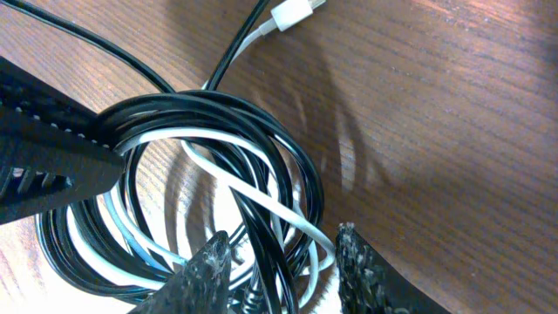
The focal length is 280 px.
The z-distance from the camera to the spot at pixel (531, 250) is 9.2 centimeters.
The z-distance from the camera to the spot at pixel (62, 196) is 7.9 centimeters.
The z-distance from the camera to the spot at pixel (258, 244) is 9.6 centimeters.
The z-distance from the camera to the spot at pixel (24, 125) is 6.4 centimeters.
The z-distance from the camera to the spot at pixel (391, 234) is 10.8 centimeters.
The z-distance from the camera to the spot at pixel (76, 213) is 10.0 centimeters.
